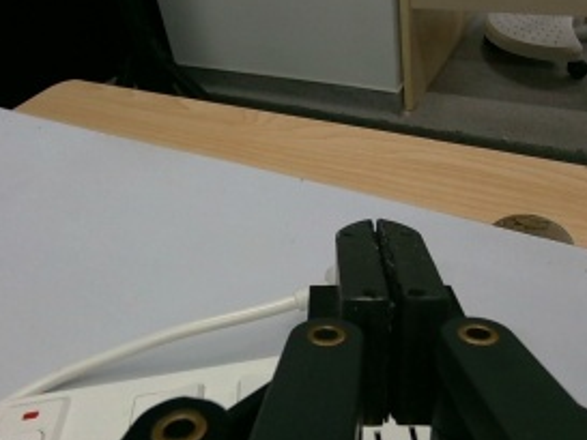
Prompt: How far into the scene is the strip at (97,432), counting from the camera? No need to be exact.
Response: 189 millimetres.

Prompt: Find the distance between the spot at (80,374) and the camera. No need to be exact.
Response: 232 millimetres.

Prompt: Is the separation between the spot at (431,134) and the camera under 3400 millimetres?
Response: Yes.

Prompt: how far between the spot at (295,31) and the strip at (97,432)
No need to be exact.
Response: 1452 millimetres.

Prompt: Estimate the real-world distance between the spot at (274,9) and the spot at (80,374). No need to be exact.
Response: 1429 millimetres.

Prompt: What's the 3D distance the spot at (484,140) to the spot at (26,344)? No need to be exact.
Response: 1268 millimetres.

